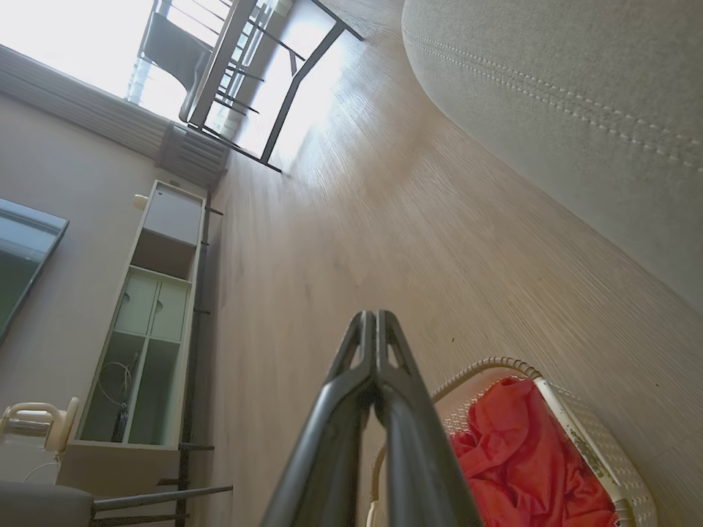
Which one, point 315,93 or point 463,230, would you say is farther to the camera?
point 315,93

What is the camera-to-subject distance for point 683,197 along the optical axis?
16.1 cm

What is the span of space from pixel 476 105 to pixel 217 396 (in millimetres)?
1678

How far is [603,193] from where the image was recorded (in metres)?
0.222

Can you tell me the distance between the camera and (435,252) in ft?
2.384

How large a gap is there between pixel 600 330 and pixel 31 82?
399.3 centimetres

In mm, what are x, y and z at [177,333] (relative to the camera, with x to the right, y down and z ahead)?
(-820, 331, 1754)

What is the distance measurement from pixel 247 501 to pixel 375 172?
105.1 cm

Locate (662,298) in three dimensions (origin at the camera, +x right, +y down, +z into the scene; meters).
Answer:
(0.351, 0.039, 0.382)

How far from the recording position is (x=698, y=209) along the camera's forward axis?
0.516ft

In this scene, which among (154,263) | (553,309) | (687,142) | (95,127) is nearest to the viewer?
(687,142)

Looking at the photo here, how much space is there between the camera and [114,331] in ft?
5.272

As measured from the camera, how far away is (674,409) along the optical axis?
1.135ft

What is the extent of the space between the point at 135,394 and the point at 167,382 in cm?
16.7

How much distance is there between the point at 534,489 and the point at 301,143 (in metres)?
1.636

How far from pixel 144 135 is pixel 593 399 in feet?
12.163

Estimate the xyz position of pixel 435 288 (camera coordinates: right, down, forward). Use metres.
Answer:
(0.164, 0.049, 0.696)

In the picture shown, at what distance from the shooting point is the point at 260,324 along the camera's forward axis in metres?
1.445

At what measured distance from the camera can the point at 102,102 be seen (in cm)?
303.1

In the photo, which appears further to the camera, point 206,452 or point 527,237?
point 206,452

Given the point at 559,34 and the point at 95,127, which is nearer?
the point at 559,34

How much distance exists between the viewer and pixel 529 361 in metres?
0.490

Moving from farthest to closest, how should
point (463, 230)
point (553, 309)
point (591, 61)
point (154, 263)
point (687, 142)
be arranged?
point (154, 263)
point (463, 230)
point (553, 309)
point (591, 61)
point (687, 142)
